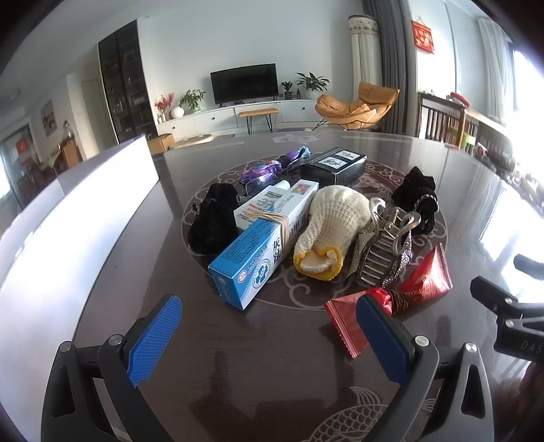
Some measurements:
From this vantage point, how far off is the bench at <258, 113>?

Approx. 229.0 centimeters

From this vantage point, how far off is pixel <191, 280>?

Approx. 20.0 centimeters

From this vantage point, how far off is pixel <274, 210>?

Approx. 21.1 centimeters

